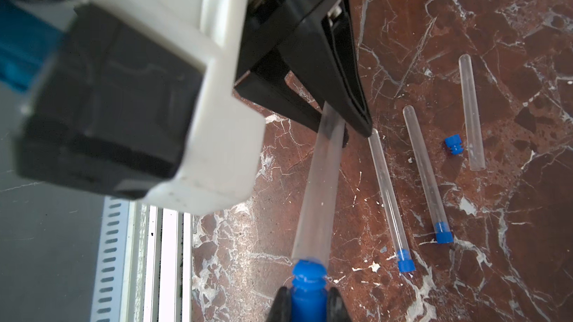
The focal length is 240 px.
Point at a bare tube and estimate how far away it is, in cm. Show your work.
Position in the image: (472, 110)
Edge pixels: (463, 54), (478, 170)
Apparent size = sqrt((478 - 463)^2 + (170 - 54)^2) = 117 px
Real size ≈ 15.0 cm
Depth = focal length * real size / apparent size = 240 * 15.0 / 117 = 30.8 cm
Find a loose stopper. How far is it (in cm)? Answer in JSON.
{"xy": [452, 143], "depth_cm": 28.2}
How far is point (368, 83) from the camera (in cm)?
33.4
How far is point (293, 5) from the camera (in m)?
0.093
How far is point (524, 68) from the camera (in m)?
0.310
